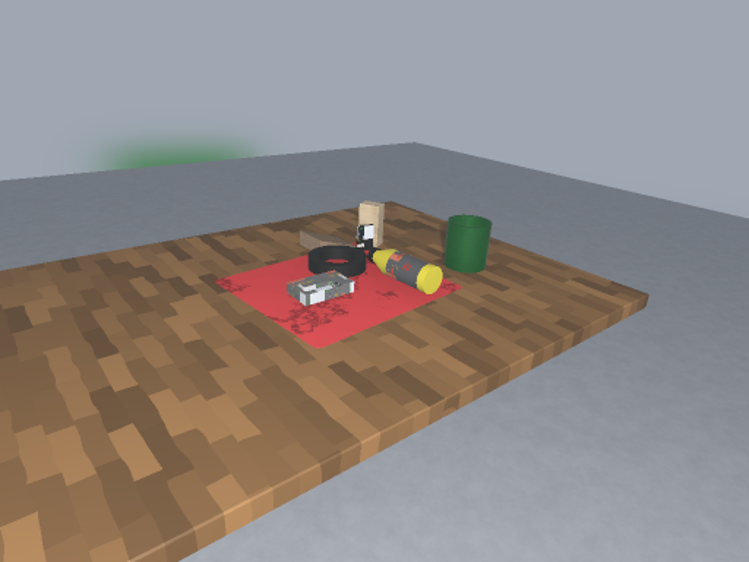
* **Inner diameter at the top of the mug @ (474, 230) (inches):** 3.0
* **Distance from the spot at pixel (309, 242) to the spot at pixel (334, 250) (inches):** 2.9
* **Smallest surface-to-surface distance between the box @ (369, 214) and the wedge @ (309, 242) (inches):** 0.4
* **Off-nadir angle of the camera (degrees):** 66
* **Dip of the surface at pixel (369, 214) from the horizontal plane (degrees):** 89
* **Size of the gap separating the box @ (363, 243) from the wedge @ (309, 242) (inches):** 0.7
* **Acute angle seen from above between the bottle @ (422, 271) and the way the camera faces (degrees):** 44
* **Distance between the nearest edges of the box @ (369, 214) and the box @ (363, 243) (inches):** 0.5
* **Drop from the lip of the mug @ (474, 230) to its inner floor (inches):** 3.5
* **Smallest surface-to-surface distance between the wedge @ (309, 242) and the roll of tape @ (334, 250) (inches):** 0.4
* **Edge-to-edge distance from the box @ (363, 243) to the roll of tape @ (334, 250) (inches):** 1.5
